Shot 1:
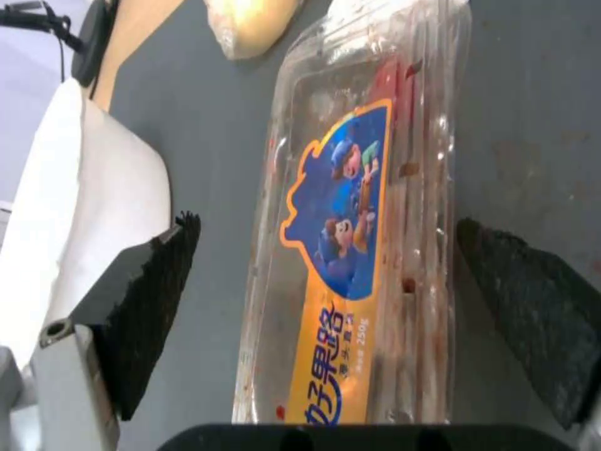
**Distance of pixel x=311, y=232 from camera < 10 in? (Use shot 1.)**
Yes

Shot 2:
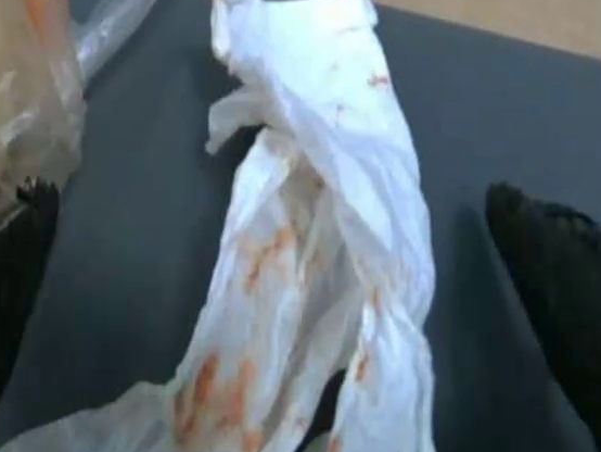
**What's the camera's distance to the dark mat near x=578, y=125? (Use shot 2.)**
5.6 in

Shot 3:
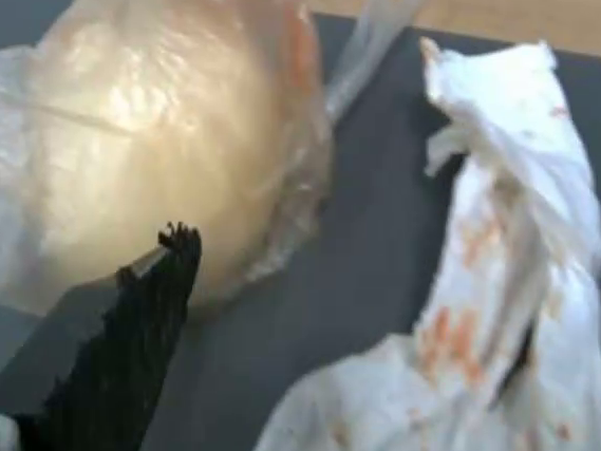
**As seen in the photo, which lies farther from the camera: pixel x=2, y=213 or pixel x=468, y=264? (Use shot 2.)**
Pixel x=468, y=264

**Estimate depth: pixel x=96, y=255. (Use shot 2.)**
4.2 in

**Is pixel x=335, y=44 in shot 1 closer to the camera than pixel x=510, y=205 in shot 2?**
No

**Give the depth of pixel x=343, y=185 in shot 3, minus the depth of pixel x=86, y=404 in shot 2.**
2.4 in

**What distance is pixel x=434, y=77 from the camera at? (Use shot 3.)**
5.9 in

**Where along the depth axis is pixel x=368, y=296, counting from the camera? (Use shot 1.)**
4.5 in

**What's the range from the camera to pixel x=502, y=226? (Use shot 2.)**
4.6 in

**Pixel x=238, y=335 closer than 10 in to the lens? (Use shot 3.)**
Yes

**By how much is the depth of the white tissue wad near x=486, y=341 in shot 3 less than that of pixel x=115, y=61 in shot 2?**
1.0 in

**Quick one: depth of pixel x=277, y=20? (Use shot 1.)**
8.7 in

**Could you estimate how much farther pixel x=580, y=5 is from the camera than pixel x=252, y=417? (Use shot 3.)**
2.4 in

